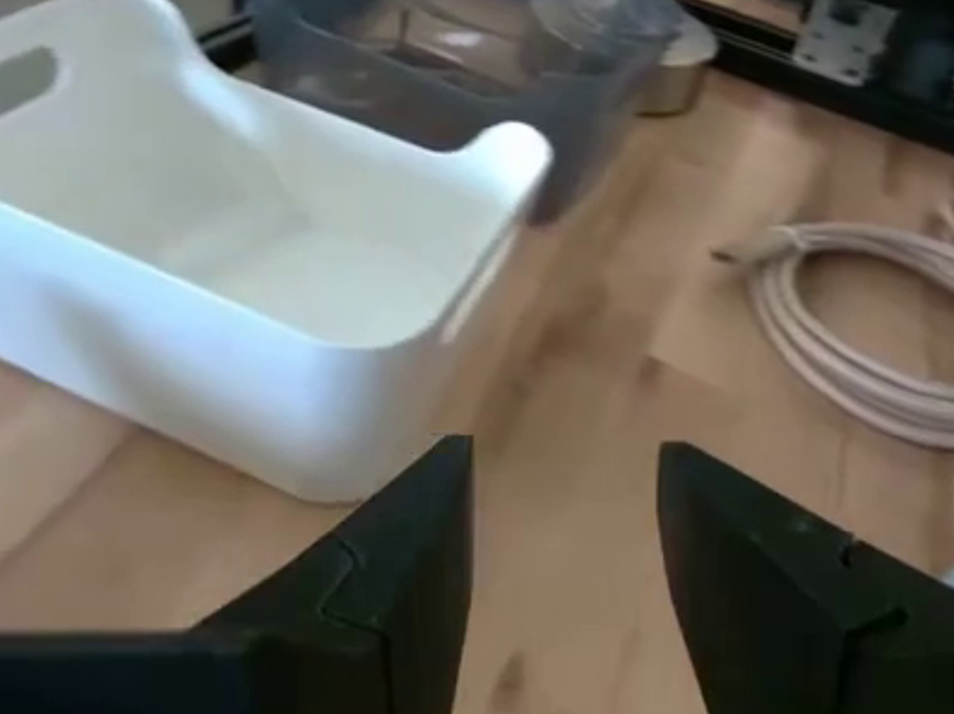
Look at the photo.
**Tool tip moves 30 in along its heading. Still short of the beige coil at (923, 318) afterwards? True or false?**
False

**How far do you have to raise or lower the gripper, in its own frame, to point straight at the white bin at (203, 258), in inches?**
Down: 1.0 in

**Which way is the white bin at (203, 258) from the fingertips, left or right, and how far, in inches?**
Left: 5.3 in

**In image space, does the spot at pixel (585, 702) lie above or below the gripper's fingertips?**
Below

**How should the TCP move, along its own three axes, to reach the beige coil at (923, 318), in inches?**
Right: 8.0 in, down: 2.7 in and forward: 10.7 in

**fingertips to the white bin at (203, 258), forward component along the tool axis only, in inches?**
8.8 in

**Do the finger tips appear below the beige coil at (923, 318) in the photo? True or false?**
True

